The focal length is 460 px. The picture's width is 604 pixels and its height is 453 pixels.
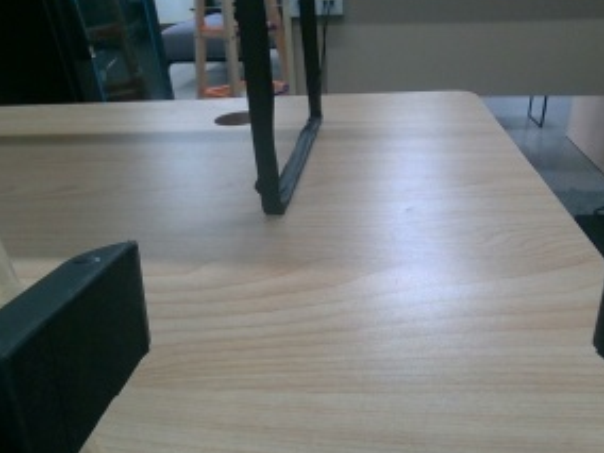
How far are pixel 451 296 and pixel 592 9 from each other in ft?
4.94

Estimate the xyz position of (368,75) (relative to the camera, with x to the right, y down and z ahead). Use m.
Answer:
(0.223, -0.498, 1.520)

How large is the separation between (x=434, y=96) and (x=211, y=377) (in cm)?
45.9

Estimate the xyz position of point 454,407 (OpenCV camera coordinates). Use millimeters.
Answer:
(60, 71, 178)

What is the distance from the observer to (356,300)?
0.776 feet

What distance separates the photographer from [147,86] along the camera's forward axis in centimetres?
192.4

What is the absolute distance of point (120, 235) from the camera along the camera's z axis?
1.015 ft

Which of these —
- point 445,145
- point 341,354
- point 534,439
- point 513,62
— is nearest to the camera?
point 534,439

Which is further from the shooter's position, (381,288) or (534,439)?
(381,288)

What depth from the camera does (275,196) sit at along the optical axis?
31.3 cm

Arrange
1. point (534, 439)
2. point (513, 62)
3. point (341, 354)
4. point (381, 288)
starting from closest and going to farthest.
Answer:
point (534, 439) → point (341, 354) → point (381, 288) → point (513, 62)

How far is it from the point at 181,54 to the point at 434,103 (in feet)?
9.64

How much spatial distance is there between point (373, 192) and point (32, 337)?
294 millimetres

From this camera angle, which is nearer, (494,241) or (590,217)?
(494,241)

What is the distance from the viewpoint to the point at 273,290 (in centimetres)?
25.0

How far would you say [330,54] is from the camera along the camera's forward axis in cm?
150.4

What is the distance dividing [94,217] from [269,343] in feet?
0.61

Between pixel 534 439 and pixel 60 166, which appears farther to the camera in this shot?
pixel 60 166

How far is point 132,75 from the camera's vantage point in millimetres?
1807

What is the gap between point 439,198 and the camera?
0.32 meters

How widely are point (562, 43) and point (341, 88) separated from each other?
701mm

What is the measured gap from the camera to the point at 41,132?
510 millimetres

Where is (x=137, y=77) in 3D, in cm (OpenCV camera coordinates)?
(-63.7, -57.9, 184.1)
